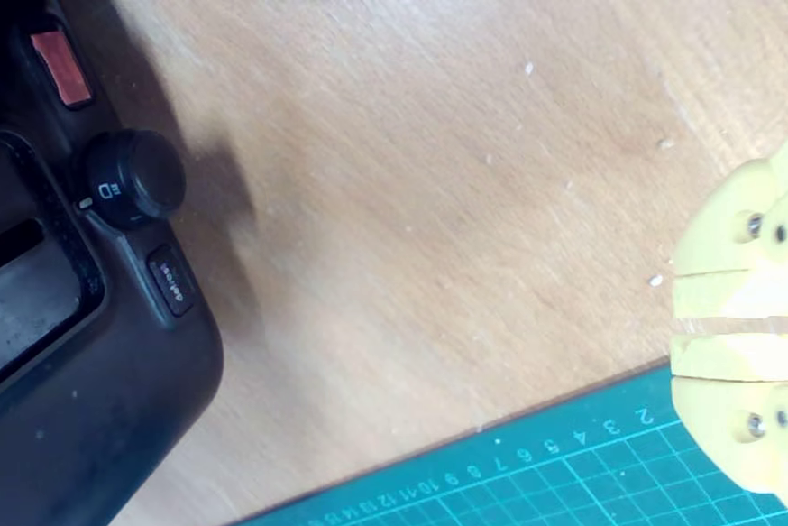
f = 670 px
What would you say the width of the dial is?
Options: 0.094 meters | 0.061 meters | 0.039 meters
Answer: 0.039 meters
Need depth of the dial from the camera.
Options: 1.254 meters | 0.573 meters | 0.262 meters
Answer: 0.262 meters
